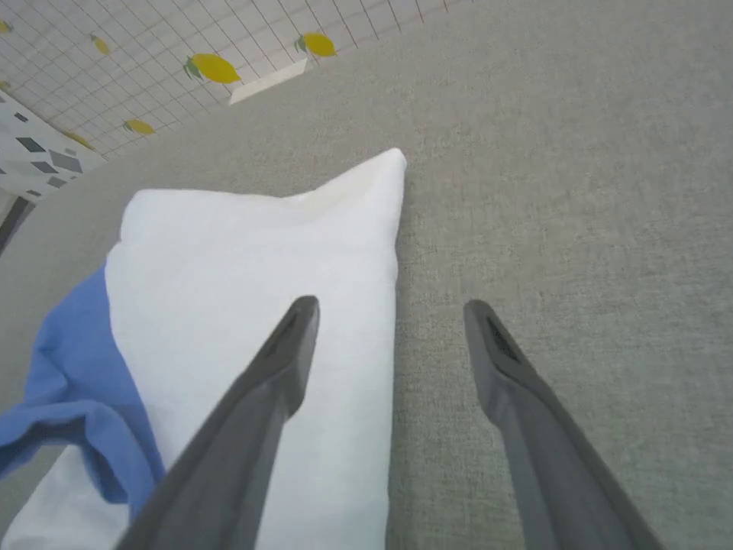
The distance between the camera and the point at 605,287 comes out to 13.1 cm.
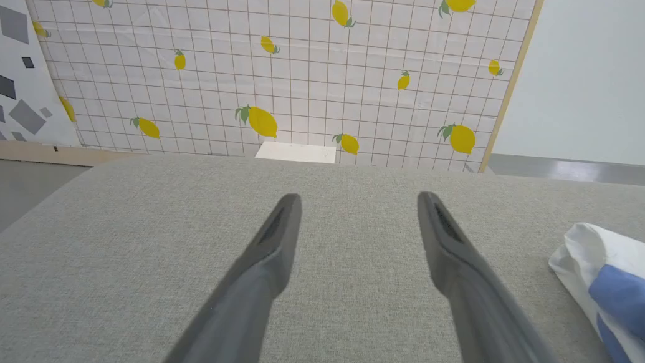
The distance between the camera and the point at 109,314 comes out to 21.8 cm.
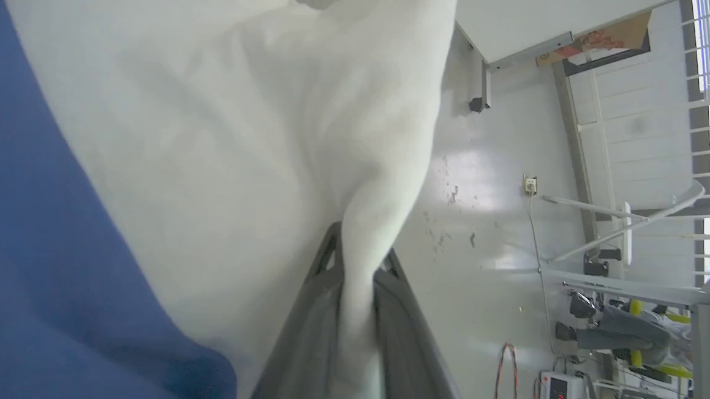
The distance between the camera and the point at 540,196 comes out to 182.1 cm.
